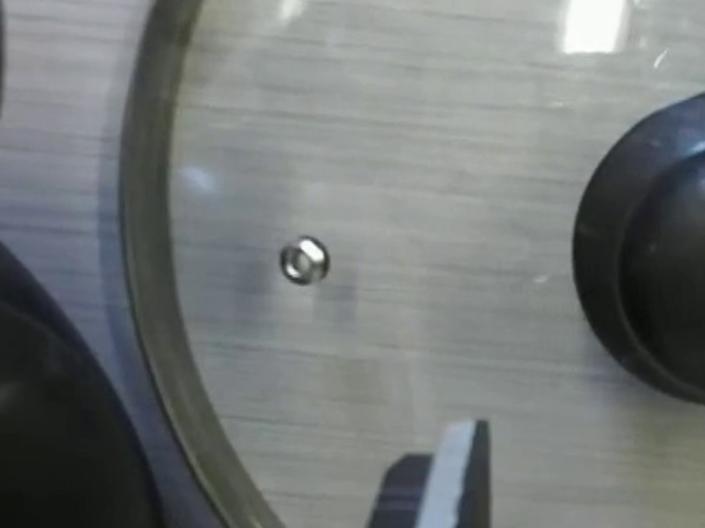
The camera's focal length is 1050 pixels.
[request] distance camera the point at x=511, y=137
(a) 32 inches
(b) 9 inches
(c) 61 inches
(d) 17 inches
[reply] (b) 9 inches
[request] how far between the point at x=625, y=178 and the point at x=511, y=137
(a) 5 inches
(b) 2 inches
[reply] (b) 2 inches
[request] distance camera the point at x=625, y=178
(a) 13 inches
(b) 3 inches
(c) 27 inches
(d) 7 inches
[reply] (d) 7 inches
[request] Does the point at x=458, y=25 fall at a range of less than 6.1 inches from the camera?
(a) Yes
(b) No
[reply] (b) No
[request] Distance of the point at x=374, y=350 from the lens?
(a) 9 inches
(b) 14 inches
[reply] (a) 9 inches
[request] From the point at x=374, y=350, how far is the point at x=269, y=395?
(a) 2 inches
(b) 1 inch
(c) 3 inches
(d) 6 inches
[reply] (b) 1 inch
